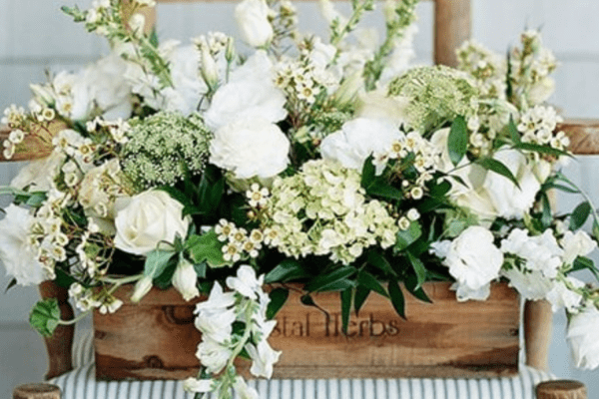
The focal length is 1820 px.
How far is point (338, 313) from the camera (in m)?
1.55
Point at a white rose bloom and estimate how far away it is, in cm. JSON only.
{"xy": [251, 149], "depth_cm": 151.7}
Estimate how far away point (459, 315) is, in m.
1.56
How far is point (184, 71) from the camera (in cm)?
175.6
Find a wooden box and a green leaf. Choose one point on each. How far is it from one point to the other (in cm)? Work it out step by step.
Wooden box: pixel (324, 339), depth ≈ 156.1 cm
Green leaf: pixel (541, 150), depth ≈ 155.3 cm
Offset across the image ≈ 24.6 cm
Depth offset = 156.1 - 155.3 = 0.8 cm
Straight-line distance = sqrt(offset across the image^2 + depth offset^2) = sqrt(24.6^2 + 0.8^2) = 24.6 cm
